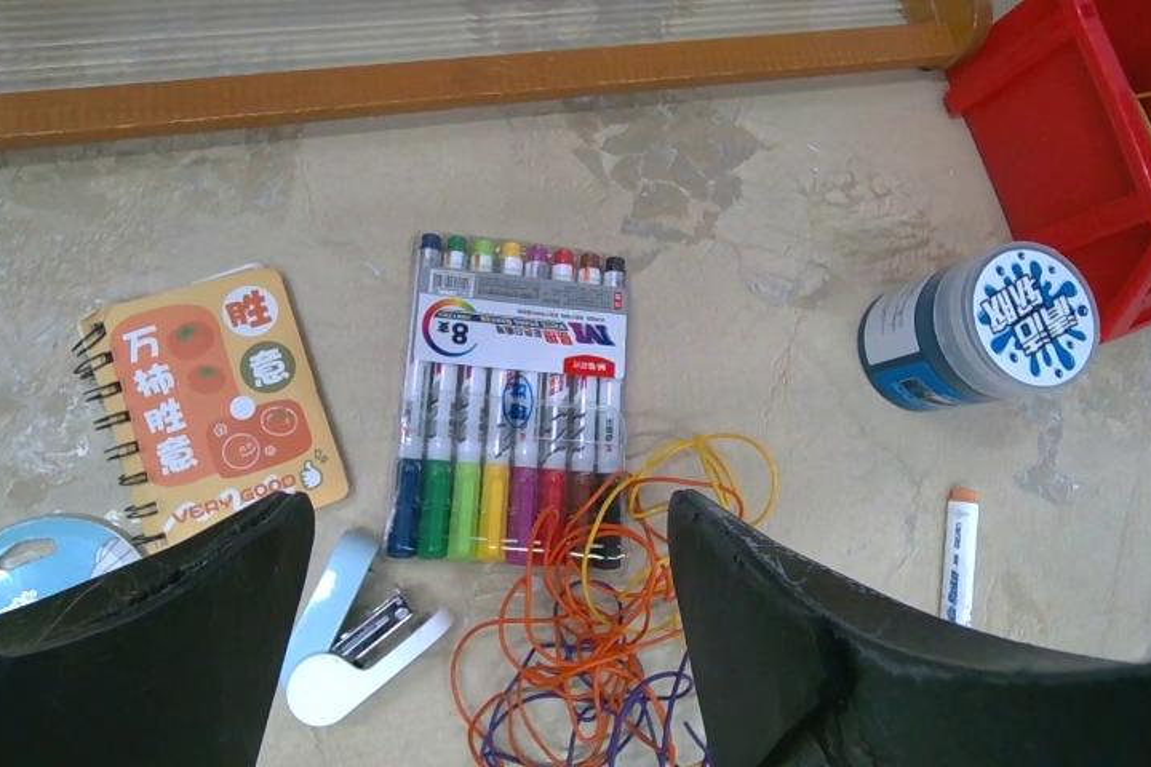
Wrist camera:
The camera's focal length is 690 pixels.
Prompt: For my lab report, what is the width of the marker pack? Report lengths in centimetres. Round it. Format: JSON
Response: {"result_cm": 10}

Prompt: The marker pack — how long is it? Report lengths in centimetres. Round it. Format: JSON
Response: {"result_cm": 14}

Prompt: Give me the range from the camera to the orange notebook. Report lengths in centimetres. Round it. Format: JSON
Response: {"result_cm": 28}

Prompt: How far away does the white stapler sit from the point where this was shot? Report lengths in centimetres. Round it. Format: JSON
Response: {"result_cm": 26}

